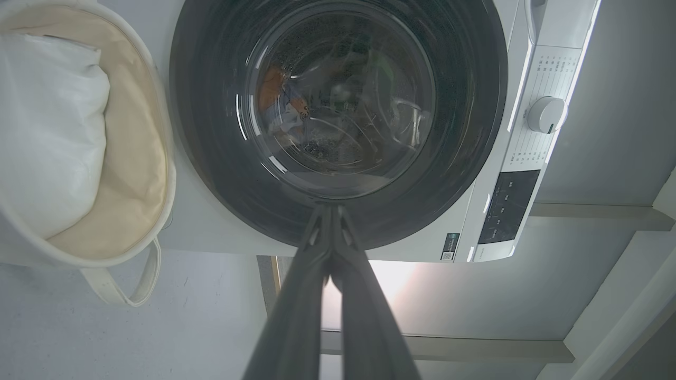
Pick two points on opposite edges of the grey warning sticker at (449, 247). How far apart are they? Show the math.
True span ≈ 5.4 cm
Opposite edges: (446, 259), (453, 233)
Span in the image = sqrt((453 - 446)^2 + (259 - 233)^2) = 27 px
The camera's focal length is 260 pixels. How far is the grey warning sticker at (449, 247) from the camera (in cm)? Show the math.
Depth = focal length * true span / span in the image = 260 * 5.4 / 27 = 52.0 cm
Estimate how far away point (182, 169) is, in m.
0.493
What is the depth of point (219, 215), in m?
0.539
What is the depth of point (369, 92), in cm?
43.1
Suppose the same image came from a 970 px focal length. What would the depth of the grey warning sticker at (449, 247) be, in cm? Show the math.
Depth = focal length * true span / span in the image = 970 * 5.4 / 27 = 194.0 cm
